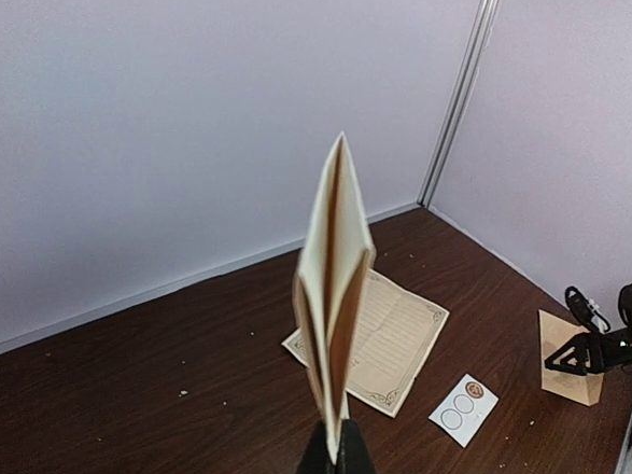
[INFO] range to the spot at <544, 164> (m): 0.715
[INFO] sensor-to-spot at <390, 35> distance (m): 0.591
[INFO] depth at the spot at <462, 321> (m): 0.603
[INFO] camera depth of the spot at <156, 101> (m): 0.409
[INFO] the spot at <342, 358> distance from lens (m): 0.081
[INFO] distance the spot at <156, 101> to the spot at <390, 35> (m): 0.432
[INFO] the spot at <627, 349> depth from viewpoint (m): 0.390
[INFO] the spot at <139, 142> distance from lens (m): 0.424
